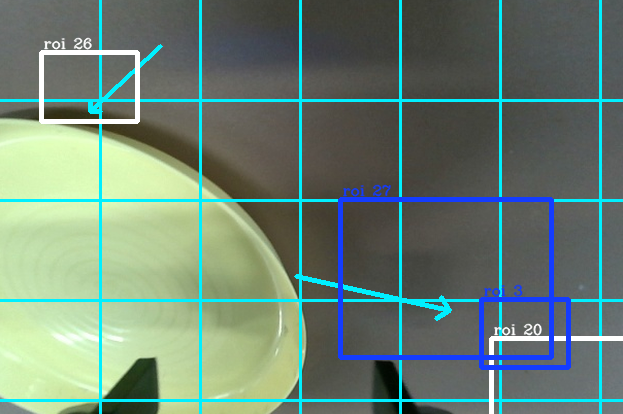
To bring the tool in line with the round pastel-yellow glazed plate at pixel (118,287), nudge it left.
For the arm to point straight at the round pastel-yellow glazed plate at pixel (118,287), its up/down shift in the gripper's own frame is 0.03 meters up.
